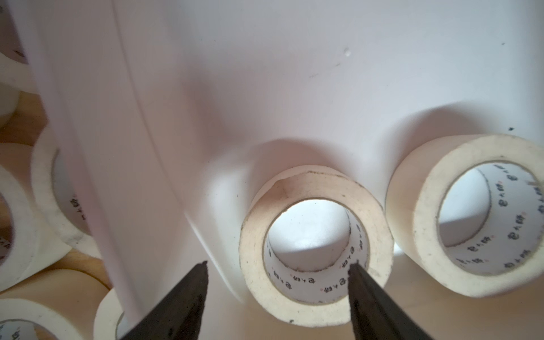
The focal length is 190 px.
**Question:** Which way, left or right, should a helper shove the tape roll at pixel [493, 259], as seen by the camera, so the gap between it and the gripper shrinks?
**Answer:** left

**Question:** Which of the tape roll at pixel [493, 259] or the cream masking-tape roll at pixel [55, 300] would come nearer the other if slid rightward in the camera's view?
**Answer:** the cream masking-tape roll

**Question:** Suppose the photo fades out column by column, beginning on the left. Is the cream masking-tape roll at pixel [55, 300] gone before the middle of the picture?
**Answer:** yes

